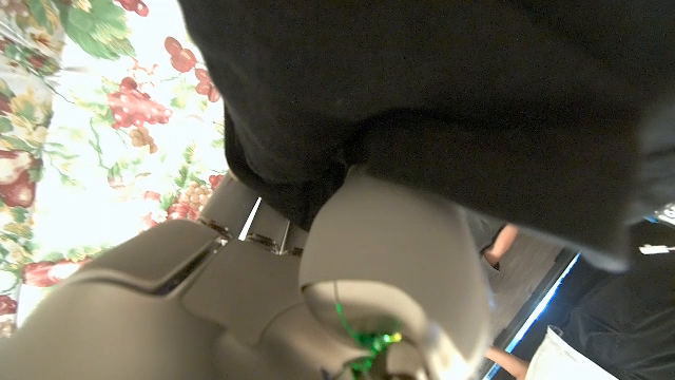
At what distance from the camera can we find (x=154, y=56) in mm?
387

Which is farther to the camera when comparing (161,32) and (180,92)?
(180,92)

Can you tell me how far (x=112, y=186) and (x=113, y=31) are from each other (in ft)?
0.77

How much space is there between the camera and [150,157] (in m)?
0.44

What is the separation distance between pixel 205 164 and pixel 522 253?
1.66 metres

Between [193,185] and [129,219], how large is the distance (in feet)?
0.43

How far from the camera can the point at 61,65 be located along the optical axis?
0.32 meters

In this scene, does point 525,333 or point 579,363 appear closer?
point 579,363

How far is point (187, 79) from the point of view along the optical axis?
17.07 inches

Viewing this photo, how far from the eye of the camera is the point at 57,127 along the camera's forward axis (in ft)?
1.14

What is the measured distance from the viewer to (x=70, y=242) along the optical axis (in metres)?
0.42

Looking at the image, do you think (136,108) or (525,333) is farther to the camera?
(525,333)

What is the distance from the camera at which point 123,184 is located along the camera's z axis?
43.4 centimetres

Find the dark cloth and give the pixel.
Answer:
(443, 95)

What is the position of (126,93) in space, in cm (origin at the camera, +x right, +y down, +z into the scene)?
(-34.0, -15.5, 38.4)

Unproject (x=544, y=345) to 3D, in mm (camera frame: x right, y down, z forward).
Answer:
(869, 569, 959)

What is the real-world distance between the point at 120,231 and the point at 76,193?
0.349ft

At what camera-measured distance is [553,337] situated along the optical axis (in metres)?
0.94
